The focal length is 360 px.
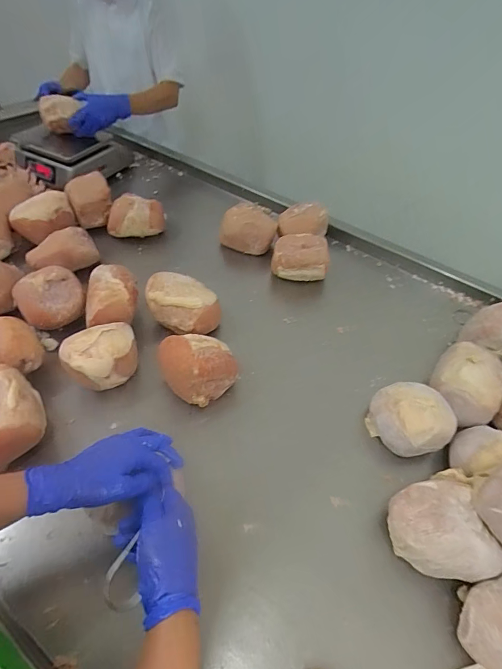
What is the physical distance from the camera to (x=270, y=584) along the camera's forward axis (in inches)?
19.23

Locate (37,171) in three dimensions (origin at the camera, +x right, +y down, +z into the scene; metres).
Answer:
(-0.643, -0.491, 1.096)

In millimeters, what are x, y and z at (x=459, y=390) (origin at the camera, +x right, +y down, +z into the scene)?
(342, 92, 598)

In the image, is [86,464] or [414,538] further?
[414,538]

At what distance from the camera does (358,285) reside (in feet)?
2.87

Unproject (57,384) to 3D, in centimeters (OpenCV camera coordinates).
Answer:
(-35.9, 9.3, 67.4)

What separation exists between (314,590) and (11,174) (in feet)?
4.49

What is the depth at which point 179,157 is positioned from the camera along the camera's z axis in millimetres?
1186

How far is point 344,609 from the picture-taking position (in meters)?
0.47

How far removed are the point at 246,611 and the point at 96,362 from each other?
0.42m

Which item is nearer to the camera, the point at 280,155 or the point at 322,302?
the point at 322,302

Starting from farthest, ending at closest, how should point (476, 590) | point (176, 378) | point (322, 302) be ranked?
point (322, 302), point (176, 378), point (476, 590)

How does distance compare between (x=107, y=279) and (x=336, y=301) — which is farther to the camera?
(x=336, y=301)

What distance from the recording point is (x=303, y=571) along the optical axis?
501 mm

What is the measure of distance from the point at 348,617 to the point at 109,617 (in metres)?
0.31

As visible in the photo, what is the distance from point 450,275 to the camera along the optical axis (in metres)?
0.90

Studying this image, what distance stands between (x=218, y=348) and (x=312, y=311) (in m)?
0.28

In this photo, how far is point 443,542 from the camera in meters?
0.45

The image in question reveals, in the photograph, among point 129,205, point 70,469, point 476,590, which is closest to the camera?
point 70,469

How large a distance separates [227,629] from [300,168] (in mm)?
1151

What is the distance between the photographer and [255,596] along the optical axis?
478 mm

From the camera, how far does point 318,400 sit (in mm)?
677

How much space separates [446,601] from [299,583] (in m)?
0.20
